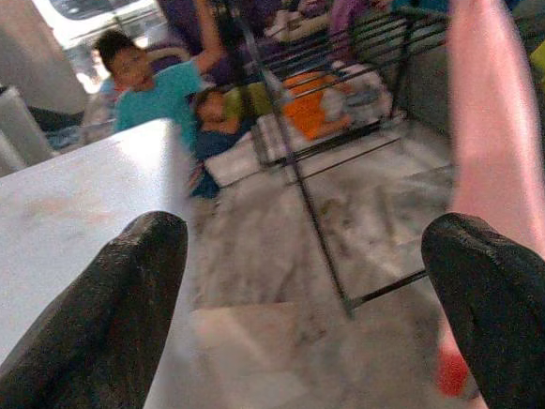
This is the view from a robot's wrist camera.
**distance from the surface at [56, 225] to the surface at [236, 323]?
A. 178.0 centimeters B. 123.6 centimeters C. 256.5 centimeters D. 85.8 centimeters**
D

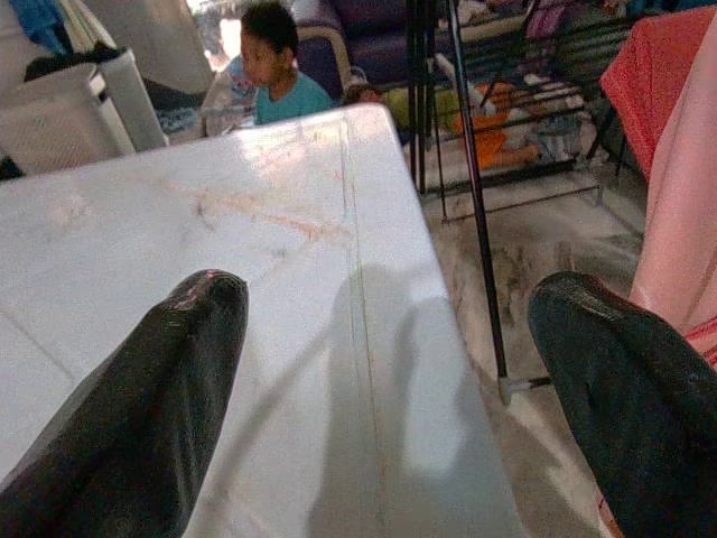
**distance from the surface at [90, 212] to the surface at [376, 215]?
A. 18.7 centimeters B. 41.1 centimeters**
A

